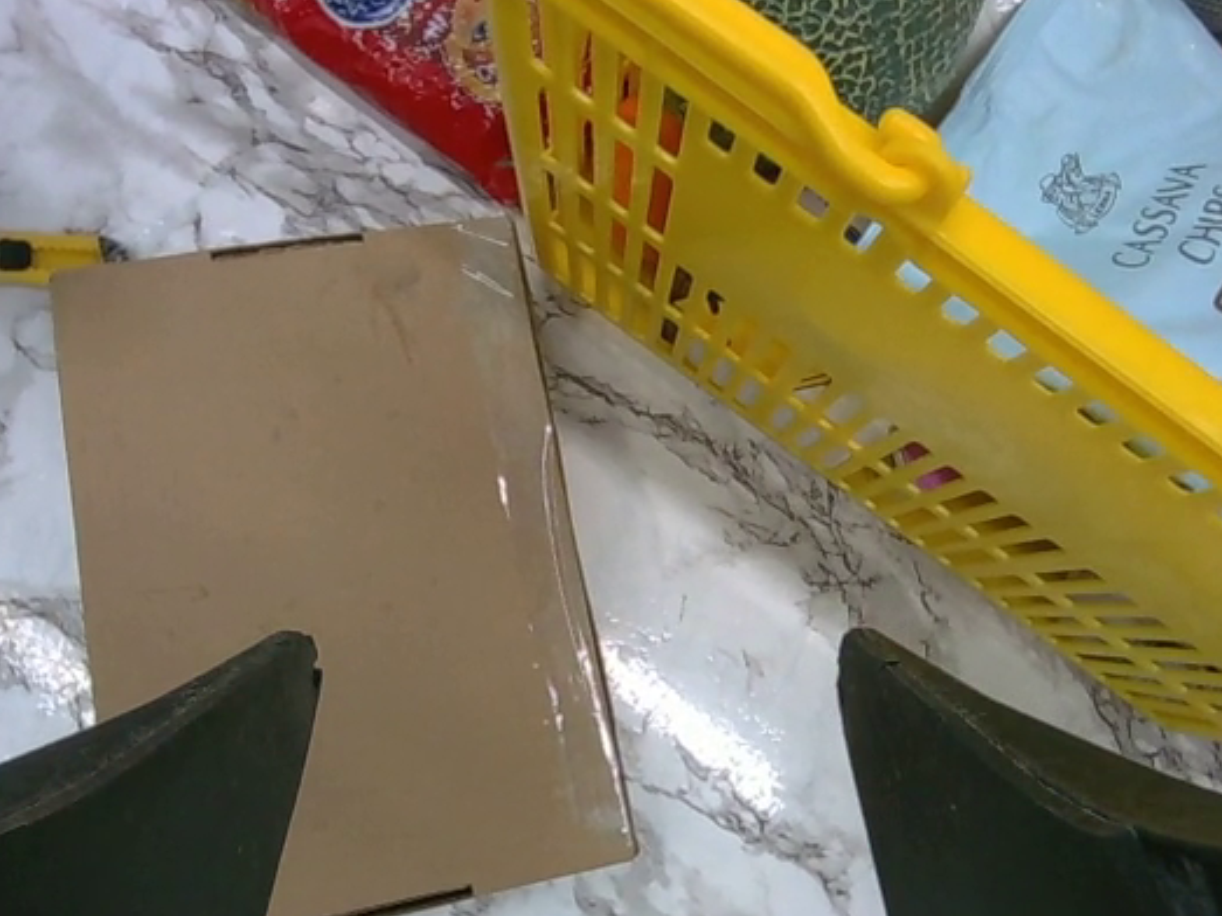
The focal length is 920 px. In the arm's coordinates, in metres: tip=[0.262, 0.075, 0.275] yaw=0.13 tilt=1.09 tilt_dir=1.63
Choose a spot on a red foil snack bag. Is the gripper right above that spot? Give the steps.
Red foil snack bag: pixel (400, 33)
Spot straight below the gripper: (525, 695)
Offset right in the image: about -0.061 m
Offset up in the image: about 0.298 m
Image right, in the arm's axes = (cos(yaw), sin(yaw)) = (cos(0.13), sin(0.13)) = (0.992, 0.130)
Image up, in the arm's axes = (-sin(yaw), cos(yaw)) = (-0.130, 0.992)
Move = offset right * image right + offset up * image up = -0.061 * (0.992, 0.130) + 0.298 * (-0.130, 0.992) = (-0.099, 0.288) m
Target = tip + move = (0.262, 0.075) + (-0.099, 0.288) = (0.163, 0.363) m
Distance to move = sqrt((-0.099)^2 + 0.288^2) = 0.305 m
Lined up (within 0.02 m)? 0.305 >= 0.02, so no
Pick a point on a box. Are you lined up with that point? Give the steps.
Box: pixel (311, 445)
Spot straight below the gripper: (525, 695)
Offset right in the image: about -0.082 m
Offset up in the image: about 0.094 m
Image right, in the arm's axes = (cos(yaw), sin(yaw)) = (cos(0.13), sin(0.13)) = (0.992, 0.130)
Image up, in the arm's axes = (-sin(yaw), cos(yaw)) = (-0.130, 0.992)
Move = offset right * image right + offset up * image up = -0.082 * (0.992, 0.130) + 0.094 * (-0.130, 0.992) = (-0.094, 0.083) m
Target = tip + move = (0.262, 0.075) + (-0.094, 0.083) = (0.168, 0.158) m
Distance to move = sqrt((-0.094)^2 + 0.083^2) = 0.125 m
Lined up (within 0.02 m)? 0.125 >= 0.02, so no
